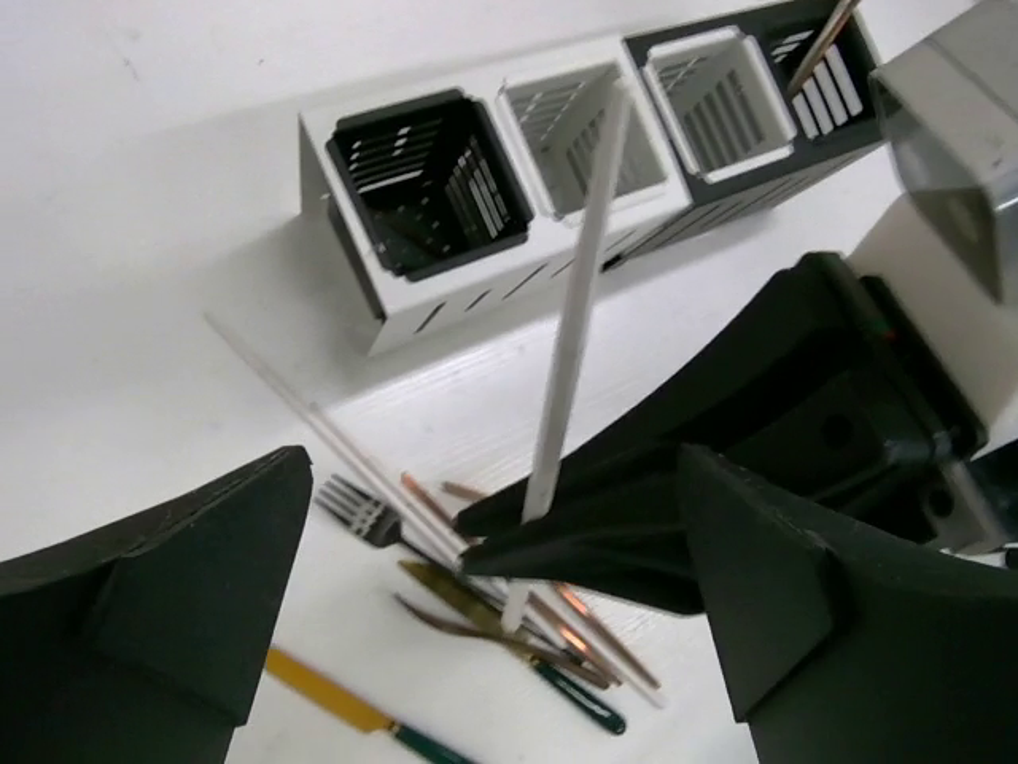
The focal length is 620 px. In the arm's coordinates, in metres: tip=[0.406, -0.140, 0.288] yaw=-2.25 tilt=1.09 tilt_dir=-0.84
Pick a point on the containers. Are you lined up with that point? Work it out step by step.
Containers: at (417, 177)
Spot straight below the gripper: (382, 488)
Gap right in the image ≈ 0.011 m
Gap up in the image ≈ 0.192 m
Image right, in the arm's axes = (cos(yaw), sin(yaw)) = (cos(-2.25), sin(-2.25)) = (-0.628, -0.778)
Image up, in the arm's axes = (-sin(yaw), cos(yaw)) = (0.778, -0.628)
Move = gap right * image right + gap up * image up = 0.011 * (-0.628, -0.778) + 0.192 * (0.778, -0.628) = (0.142, -0.129) m
Goal = tip + move = (0.406, -0.140) + (0.142, -0.129) = (0.548, -0.269) m
Length of the move = sqrt(0.142^2 + (-0.129)^2) = 0.192 m
Lined up (within 0.02 m)? 0.192 >= 0.02, so no
